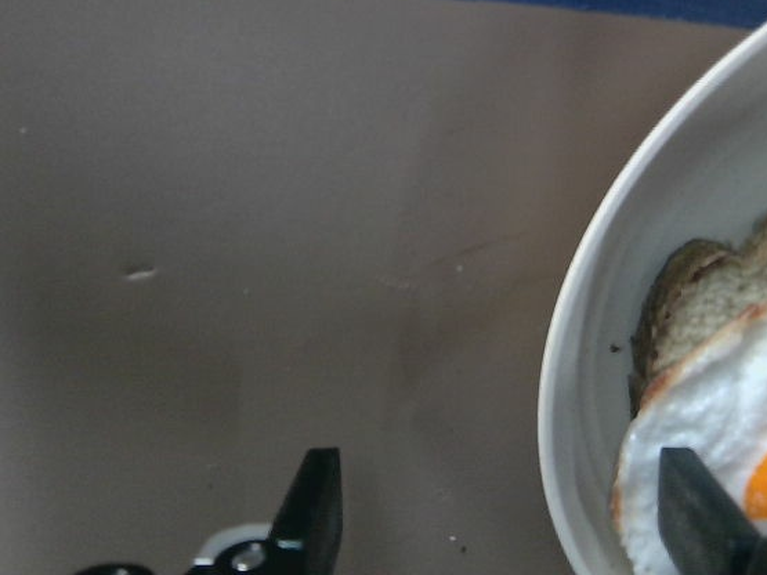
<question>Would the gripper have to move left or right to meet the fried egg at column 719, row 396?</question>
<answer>Right.</answer>
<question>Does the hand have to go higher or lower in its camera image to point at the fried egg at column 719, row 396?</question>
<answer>Up.</answer>
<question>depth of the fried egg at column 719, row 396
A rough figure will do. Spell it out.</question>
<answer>Fifteen centimetres.</answer>
